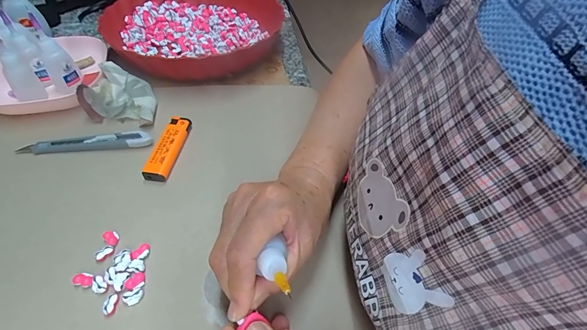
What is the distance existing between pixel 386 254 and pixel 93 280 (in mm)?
219

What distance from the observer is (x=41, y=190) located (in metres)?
0.307

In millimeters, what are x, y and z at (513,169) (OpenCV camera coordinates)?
(91, 2, 134)

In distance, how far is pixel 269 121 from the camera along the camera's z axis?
376 millimetres

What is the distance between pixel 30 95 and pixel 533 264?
0.503 metres

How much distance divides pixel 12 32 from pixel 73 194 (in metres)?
0.209

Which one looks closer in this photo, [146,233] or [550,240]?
[550,240]

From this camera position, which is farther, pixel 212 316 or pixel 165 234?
pixel 165 234

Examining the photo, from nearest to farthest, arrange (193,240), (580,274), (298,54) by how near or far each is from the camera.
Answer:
(580,274)
(193,240)
(298,54)

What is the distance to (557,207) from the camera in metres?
0.121

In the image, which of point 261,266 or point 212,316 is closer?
point 261,266

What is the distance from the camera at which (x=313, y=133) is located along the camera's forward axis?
12.54 inches

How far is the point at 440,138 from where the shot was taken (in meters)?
0.162

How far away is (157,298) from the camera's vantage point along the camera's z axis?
244 mm

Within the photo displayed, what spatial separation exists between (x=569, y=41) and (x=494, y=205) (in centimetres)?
7.7

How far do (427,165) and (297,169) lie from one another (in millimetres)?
134

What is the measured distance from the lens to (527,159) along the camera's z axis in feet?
0.425

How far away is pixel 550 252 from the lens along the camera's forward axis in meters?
0.124

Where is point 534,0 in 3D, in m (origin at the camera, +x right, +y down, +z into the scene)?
(0.114, -0.078, 0.152)

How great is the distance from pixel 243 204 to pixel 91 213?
0.586 ft

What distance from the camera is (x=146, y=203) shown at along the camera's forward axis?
0.301m

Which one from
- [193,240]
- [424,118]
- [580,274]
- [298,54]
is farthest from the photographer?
[298,54]

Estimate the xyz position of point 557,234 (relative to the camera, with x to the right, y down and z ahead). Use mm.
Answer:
(99, 26, 122)
